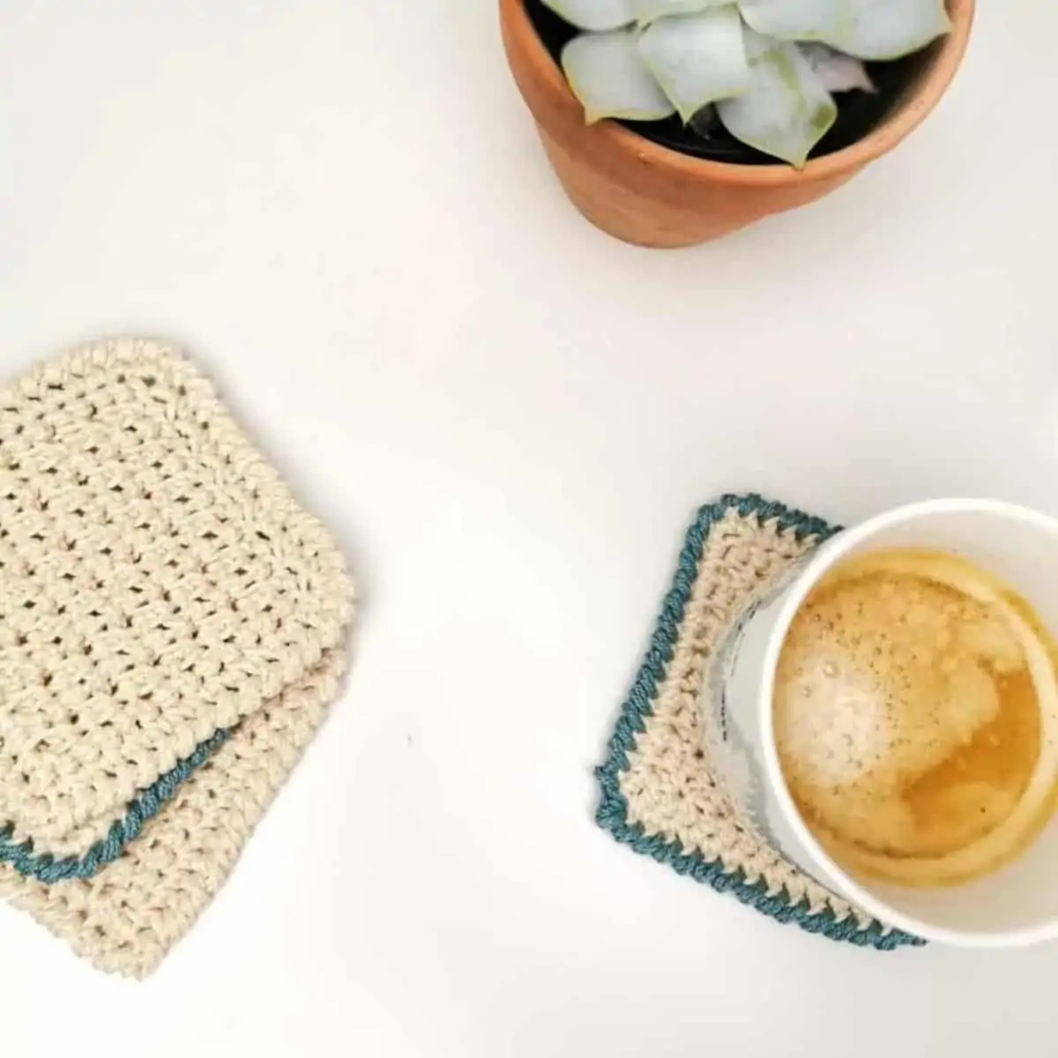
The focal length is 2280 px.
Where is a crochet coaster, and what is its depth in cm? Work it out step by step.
Position in the image: (691, 736)
Edges: (700, 511), (729, 892)
Size in the image = √((729 − 700)² + (892 − 511)²) = 382 px
Physical size ≈ 10.0 cm
Depth = focal length × physical size ÷ size in the image = 2280 × 10.0 ÷ 382 = 59.7 cm
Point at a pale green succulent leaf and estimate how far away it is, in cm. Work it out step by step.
Position in the image: (779, 102)
Edges: (763, 38), (797, 167)
Size in the image = √((797 − 763)² + (167 − 38)²) = 133 px
Physical size ≈ 3.2 cm
Depth = focal length × physical size ÷ size in the image = 2280 × 3.2 ÷ 133 = 54.9 cm
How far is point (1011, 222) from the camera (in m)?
0.65
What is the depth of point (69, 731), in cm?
57.7
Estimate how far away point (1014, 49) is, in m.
0.66
